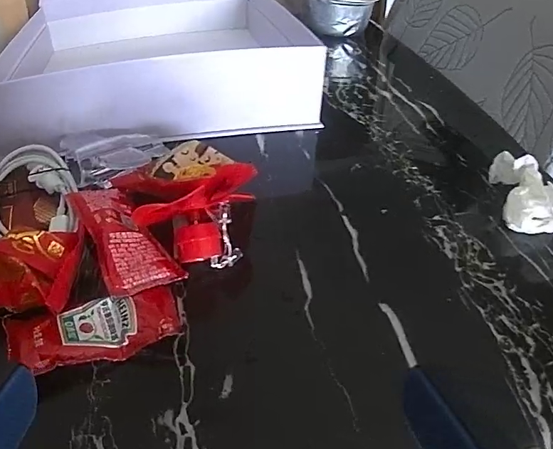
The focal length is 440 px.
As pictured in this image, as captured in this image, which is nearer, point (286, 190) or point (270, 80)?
point (286, 190)

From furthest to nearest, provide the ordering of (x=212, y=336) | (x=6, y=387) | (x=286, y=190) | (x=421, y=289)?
(x=286, y=190), (x=421, y=289), (x=212, y=336), (x=6, y=387)

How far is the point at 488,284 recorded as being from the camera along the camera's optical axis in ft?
0.66

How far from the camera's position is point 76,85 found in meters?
0.23

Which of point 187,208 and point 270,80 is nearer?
point 187,208

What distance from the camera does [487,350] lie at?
17.2cm

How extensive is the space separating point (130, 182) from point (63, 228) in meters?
0.04

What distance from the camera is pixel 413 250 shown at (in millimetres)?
215

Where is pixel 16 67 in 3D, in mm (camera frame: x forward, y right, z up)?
(284, -200, 127)

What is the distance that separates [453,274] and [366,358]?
0.07 meters

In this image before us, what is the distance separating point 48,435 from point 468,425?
13.7cm

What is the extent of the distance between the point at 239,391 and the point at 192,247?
0.06 metres

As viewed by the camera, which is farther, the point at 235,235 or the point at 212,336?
the point at 235,235

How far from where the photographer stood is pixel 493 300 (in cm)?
19.3

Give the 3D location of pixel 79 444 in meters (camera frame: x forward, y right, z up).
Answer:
(0.129, -0.068, -0.079)

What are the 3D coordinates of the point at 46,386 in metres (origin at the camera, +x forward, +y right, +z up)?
(0.145, -0.088, -0.063)

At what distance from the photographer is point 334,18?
428mm

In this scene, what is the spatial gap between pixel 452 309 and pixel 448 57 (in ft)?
1.47

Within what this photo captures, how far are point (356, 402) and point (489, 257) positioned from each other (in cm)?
11.4

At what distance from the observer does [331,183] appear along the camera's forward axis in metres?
0.25

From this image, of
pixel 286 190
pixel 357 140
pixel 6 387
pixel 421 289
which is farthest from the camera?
pixel 357 140

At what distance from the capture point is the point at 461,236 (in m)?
0.22

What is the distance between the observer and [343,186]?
0.817 feet
